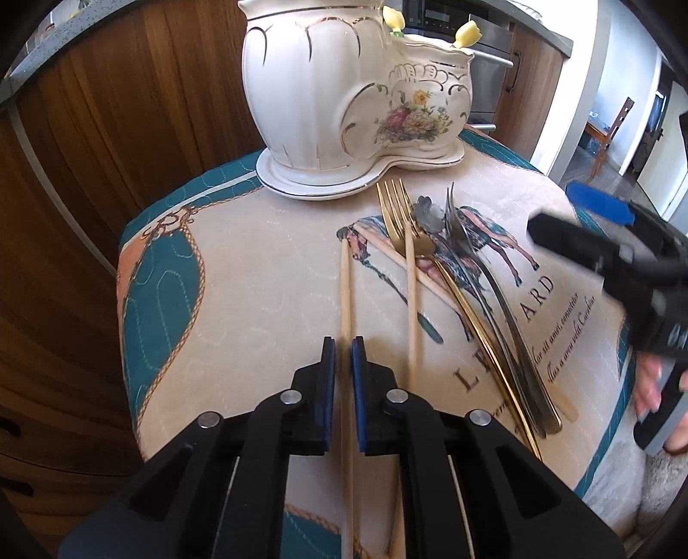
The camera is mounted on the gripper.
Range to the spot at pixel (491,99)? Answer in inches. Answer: 20.3
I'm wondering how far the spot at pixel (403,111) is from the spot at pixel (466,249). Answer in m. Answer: 0.101
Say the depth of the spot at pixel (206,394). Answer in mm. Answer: 113
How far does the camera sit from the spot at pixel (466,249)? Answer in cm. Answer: 16.4
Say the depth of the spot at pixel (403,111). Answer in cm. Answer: 14.2
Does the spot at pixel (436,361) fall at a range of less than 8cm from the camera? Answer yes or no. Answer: no
